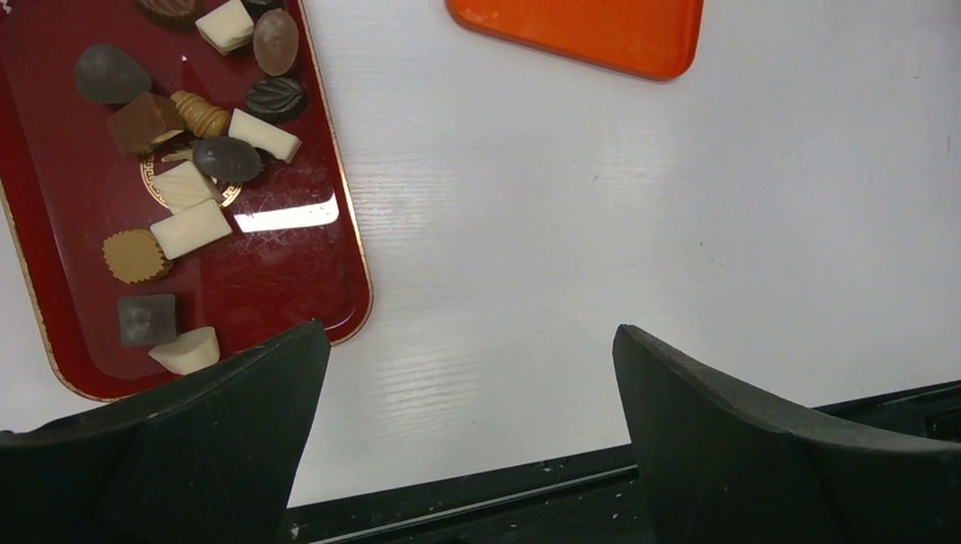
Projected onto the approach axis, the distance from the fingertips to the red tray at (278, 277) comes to 103 millimetres.
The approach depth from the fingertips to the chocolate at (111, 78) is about 157 millimetres.
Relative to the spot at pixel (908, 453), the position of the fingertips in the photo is higher.
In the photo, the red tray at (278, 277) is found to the left of the gripper.
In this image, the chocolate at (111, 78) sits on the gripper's left.
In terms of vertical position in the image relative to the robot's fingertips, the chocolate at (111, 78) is further up.
